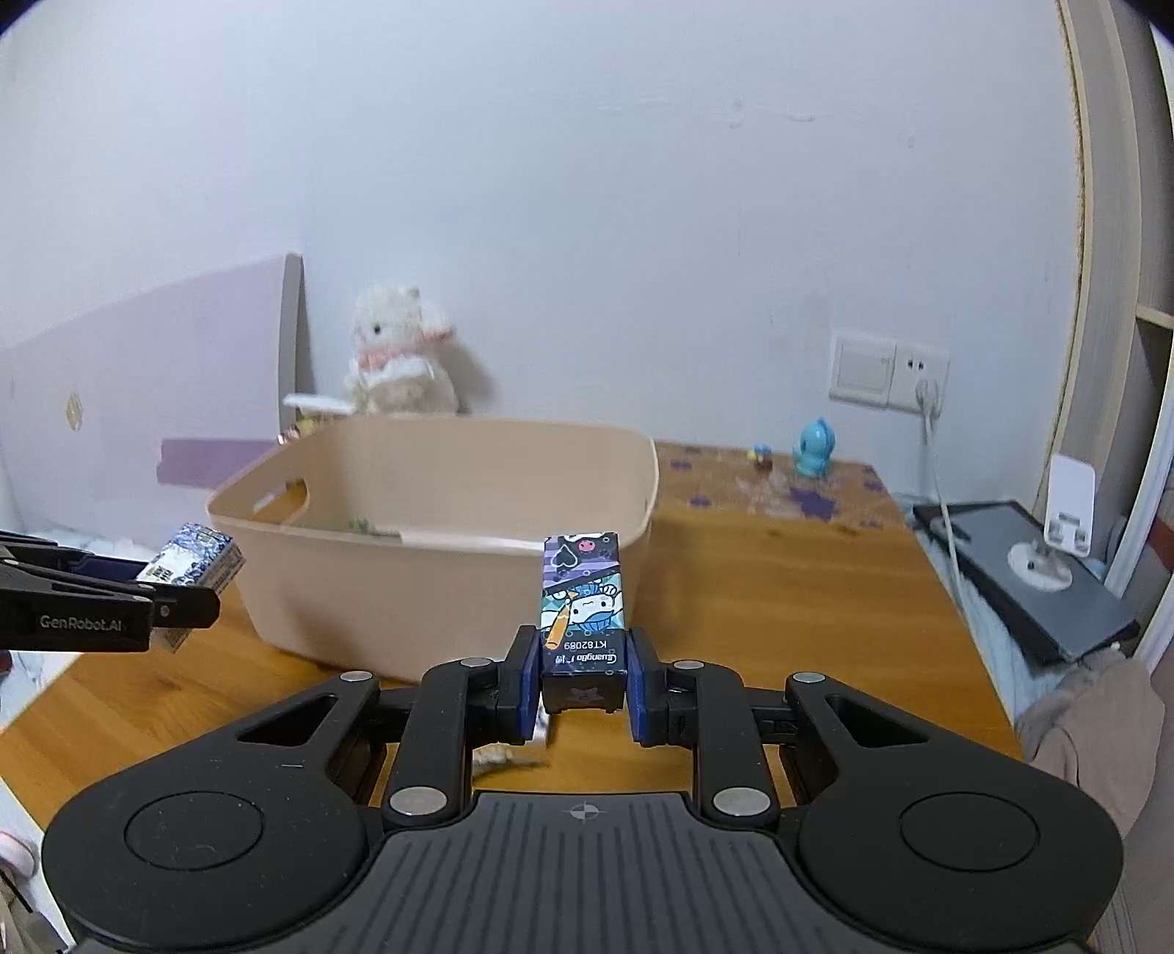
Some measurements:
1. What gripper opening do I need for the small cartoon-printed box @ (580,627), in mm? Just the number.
21
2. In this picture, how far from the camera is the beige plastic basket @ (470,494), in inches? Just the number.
18.9
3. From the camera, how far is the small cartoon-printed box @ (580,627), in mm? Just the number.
132
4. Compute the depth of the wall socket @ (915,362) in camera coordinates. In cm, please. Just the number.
62.3
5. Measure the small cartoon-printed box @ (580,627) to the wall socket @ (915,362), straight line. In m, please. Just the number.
0.704
